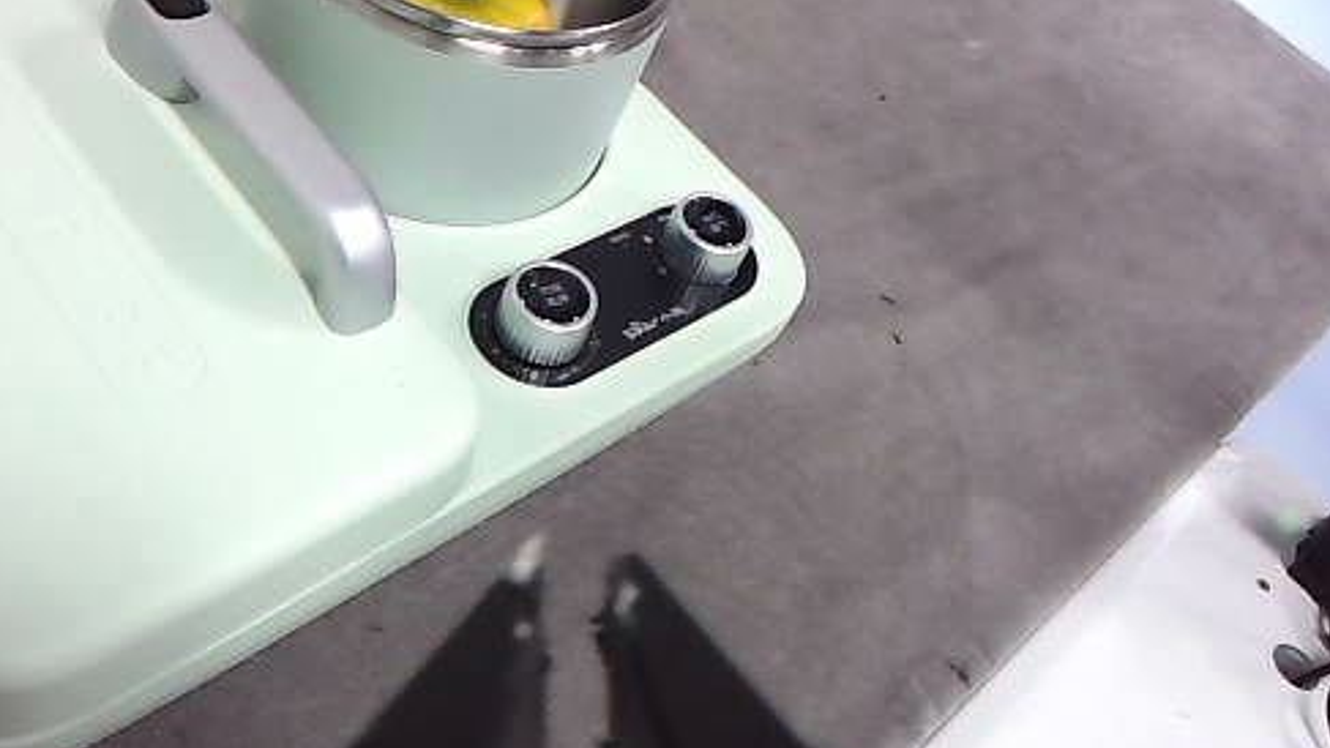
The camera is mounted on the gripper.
Q: How wide is the knob at (547,307) from the gripper's point of view in cm? Format: JSON
A: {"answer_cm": 3.3}
